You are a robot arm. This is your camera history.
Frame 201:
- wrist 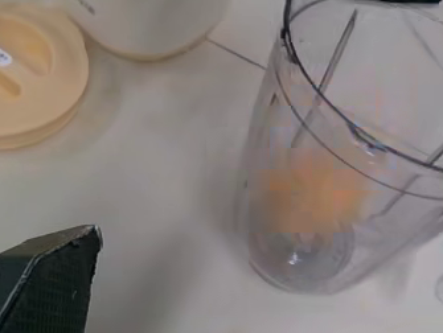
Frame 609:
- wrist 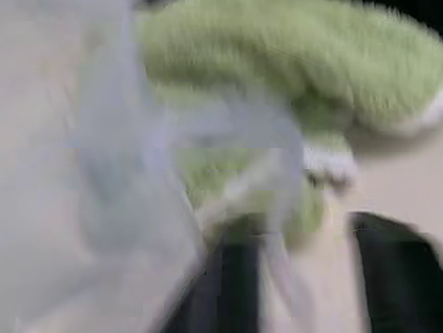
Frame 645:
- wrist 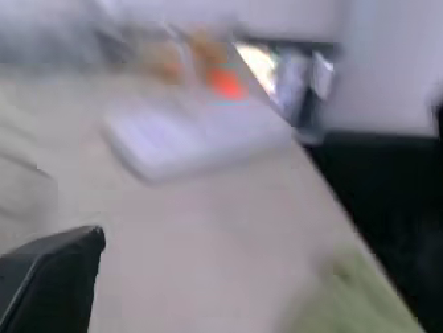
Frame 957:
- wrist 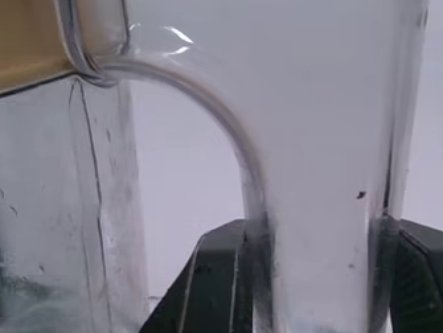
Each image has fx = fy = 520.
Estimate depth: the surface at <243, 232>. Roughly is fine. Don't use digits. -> Three inches.
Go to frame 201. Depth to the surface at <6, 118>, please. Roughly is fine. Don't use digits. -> Fourteen inches.
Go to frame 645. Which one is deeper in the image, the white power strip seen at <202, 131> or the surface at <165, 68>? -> The surface at <165, 68>.
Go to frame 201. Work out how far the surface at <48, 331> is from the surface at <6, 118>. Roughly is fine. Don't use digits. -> Twelve inches.
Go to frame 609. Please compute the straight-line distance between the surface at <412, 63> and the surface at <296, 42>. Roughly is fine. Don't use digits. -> Two inches.
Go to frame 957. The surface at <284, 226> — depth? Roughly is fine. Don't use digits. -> Four inches.
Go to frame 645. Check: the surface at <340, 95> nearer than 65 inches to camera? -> Yes.
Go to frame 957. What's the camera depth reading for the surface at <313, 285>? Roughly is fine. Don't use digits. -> Three inches.
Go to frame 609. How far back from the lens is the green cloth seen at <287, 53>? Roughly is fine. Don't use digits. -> Eight inches.
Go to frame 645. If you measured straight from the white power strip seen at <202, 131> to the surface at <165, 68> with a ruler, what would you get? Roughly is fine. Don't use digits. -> Six inches.
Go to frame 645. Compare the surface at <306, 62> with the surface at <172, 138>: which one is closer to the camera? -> The surface at <172, 138>.
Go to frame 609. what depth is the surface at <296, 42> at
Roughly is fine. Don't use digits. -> Eight inches.
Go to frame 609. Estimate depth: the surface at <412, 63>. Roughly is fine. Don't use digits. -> Eight inches.
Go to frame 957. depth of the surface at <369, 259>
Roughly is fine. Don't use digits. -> Four inches.
